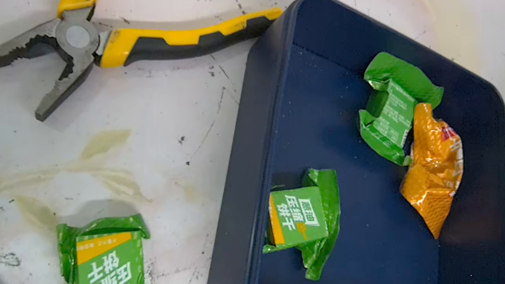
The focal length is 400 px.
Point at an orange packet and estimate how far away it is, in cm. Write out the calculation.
Pixel: (431, 181)
Edges: (410, 167), (461, 175)
Apparent size = √((461 − 410)² + (175 − 167)²) = 52 px
True size ≈ 4.0 cm
Depth = focal length × true size / apparent size = 400 × 4.0 / 52 = 30.8 cm
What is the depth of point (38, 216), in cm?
20.1
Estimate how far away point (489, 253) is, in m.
0.276
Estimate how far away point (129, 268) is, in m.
0.198
